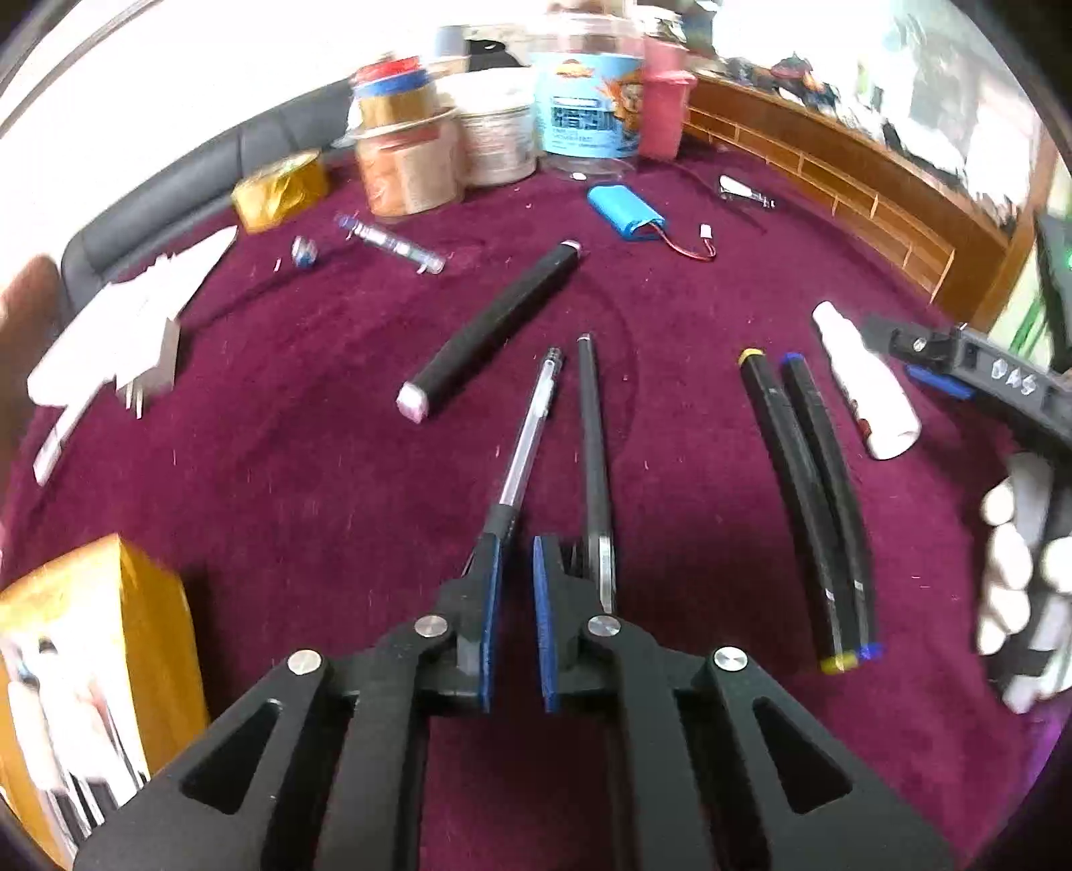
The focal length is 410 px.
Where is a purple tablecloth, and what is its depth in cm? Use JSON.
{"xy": [301, 416], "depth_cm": 18.1}
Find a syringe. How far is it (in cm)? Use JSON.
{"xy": [392, 242], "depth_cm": 25.6}
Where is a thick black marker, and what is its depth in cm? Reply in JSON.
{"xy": [492, 329], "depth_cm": 19.2}
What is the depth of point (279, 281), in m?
0.256
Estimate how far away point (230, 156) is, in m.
0.787
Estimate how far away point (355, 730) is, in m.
0.050
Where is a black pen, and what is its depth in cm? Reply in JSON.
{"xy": [593, 429], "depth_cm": 16.3}
